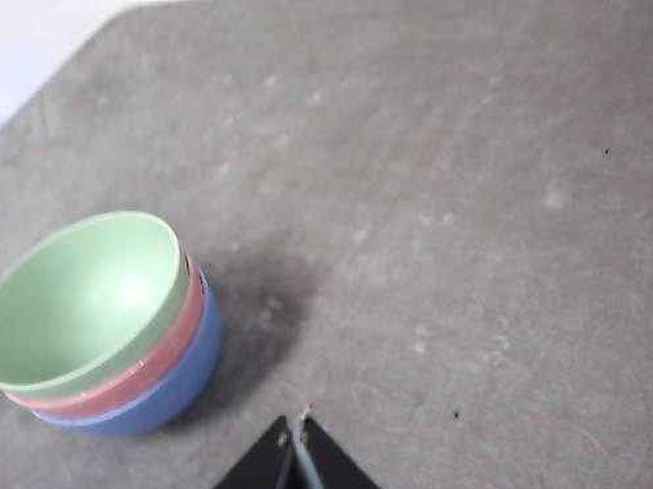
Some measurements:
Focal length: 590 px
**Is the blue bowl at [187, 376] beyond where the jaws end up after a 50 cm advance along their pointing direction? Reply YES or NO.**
NO

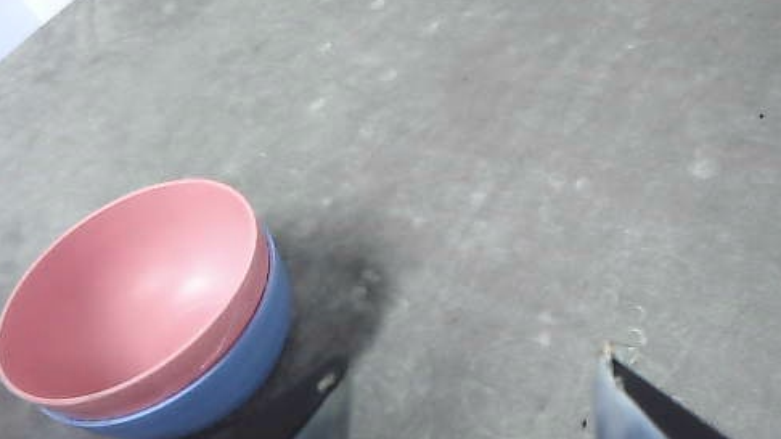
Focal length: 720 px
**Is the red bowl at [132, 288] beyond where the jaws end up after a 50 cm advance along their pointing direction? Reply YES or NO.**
NO

